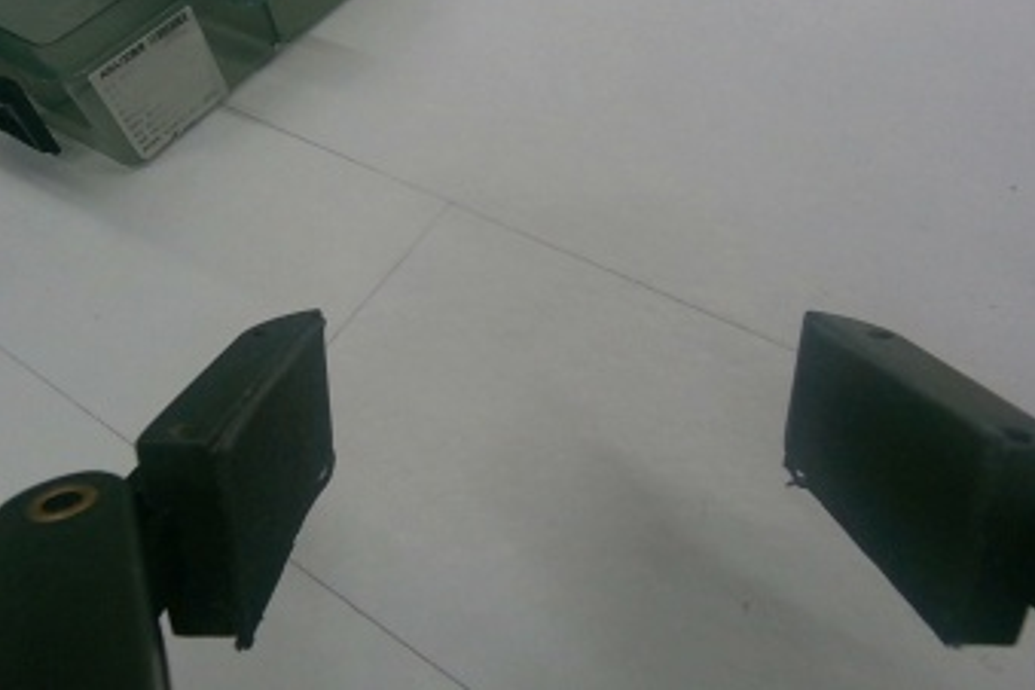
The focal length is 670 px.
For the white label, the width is 3.3 centimeters.
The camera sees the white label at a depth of 18.2 centimeters.
